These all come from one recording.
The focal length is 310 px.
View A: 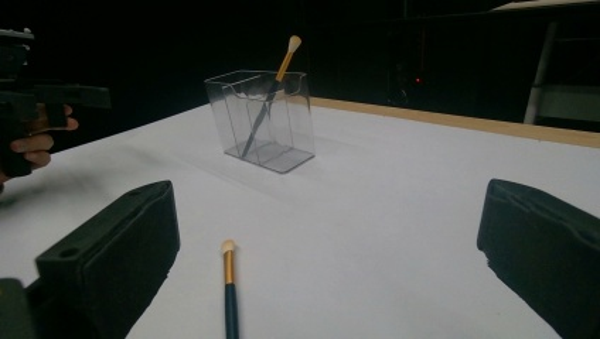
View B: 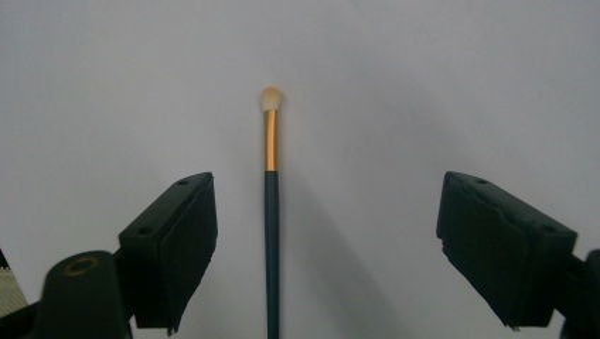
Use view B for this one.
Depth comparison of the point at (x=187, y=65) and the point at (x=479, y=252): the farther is the point at (x=187, y=65).
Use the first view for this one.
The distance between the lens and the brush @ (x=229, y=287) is 8.2 in.
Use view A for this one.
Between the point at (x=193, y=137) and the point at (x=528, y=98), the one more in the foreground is the point at (x=193, y=137).
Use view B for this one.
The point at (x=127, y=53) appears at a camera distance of 7.2 in.
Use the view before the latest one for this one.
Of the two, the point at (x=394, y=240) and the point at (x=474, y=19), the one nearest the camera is the point at (x=394, y=240).
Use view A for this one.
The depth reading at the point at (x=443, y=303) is 7.3 in.
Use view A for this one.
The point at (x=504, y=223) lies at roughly 2.9 in from the camera.
